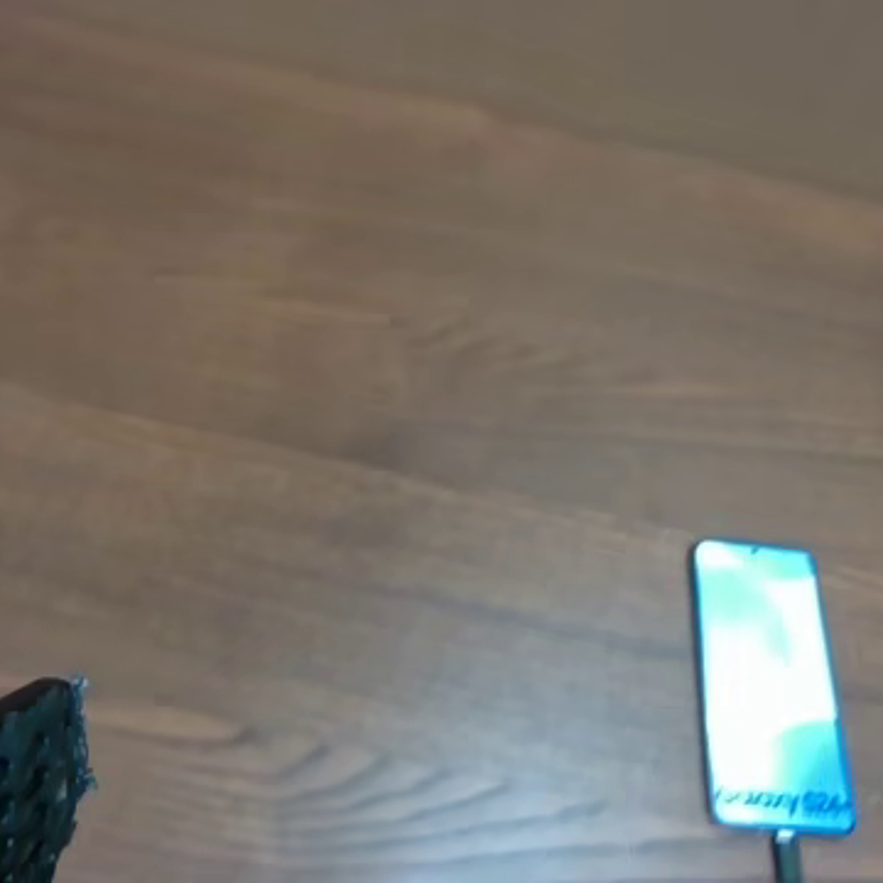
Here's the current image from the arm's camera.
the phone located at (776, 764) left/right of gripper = right
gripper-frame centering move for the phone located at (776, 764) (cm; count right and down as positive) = 16.0, 26.2
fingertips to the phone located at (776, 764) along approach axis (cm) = 22.9
